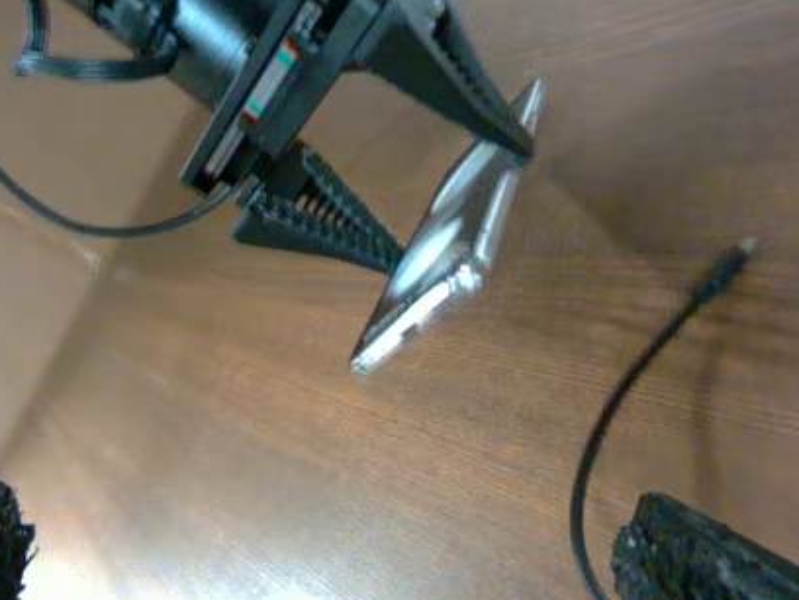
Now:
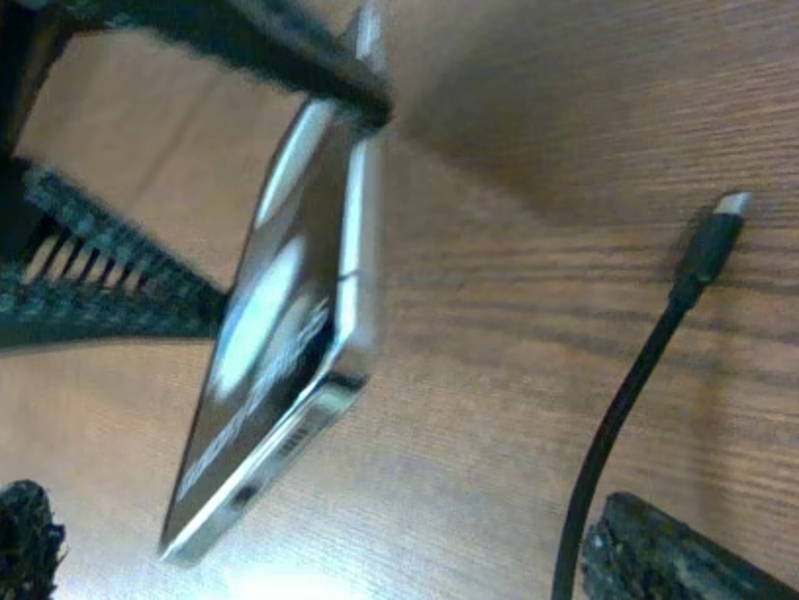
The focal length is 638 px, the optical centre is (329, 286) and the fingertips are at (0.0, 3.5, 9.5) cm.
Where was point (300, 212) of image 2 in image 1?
[462, 206]
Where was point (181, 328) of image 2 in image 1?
[373, 261]
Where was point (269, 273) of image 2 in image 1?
[438, 233]
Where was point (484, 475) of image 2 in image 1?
[550, 407]
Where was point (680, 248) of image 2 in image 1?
[706, 269]
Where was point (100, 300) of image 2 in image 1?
[335, 232]
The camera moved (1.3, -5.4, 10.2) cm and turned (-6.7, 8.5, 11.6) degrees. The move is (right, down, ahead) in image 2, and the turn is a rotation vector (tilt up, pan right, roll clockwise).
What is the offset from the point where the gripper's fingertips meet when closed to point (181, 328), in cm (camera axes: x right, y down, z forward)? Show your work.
Same point in image 1: (373, 261)
Lens distortion: small
With the camera's turn undone = (373, 261) rotated by (6.7, -8.5, -11.6) degrees = (265, 187)
Parallax in y = 187 − 328 = -141 px
Pixels from centre = 187 − 286 = -99 px
Depth = (focal length × move down − pixels from centre × move ahead) ÷ parallax = (638 × (-5.4) − (-99) × 10.2) ÷ (-141) = (-3445.2 − (-1009.8)) ÷ (-141) = -2435.4 ÷ (-141) = 17.3 cm
Right of the camera = (x − centre x) × depth ÷ focal length = (181 − 329) × 17.3 ÷ 638 = -4.0 cm
Down from the camera = (y − centre y) × depth ÷ focal length = (328 − 286) × 17.3 ÷ 638 = 1.1 cm
From the fingertips = (right, down, depth) − fingertips = (-4.0, 1.1, 17.3) − (0.0, 3.5, 9.5) = (-4.0, -2.4, 7.8) cm
If I closed now, would that point be between the fingertips? no
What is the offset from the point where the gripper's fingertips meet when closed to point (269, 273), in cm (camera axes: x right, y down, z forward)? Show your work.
Same point in image 1: (438, 233)
Lens distortion: small
With the camera's turn undone = (438, 233) rotated by (6.7, -8.5, -11.6) degrees = (323, 147)
Parallax in y = 147 − 273 = -126 px
Pixels from centre = 147 − 286 = -139 px
Depth = (focal length × move down − pixels from centre × move ahead) ÷ parallax = (638 × (-5.4) − (-139) × 10.2) ÷ (-126) = (-3445.2 − (-1417.8)) ÷ (-126) = -2027.4 ÷ (-126) = 16.1 cm
Right of the camera = (x − centre x) × depth ÷ focal length = (269 − 329) × 16.1 ÷ 638 = -1.5 cm
Down from the camera = (y − centre y) × depth ÷ focal length = (273 − 286) × 16.1 ÷ 638 = -0.3 cm
From the fingertips = (right, down, depth) − fingertips = (-1.5, -0.3, 16.1) − (0.0, 3.5, 9.5) = (-1.5, -3.8, 6.6) cm
If I closed now, would that point be between the fingertips? no
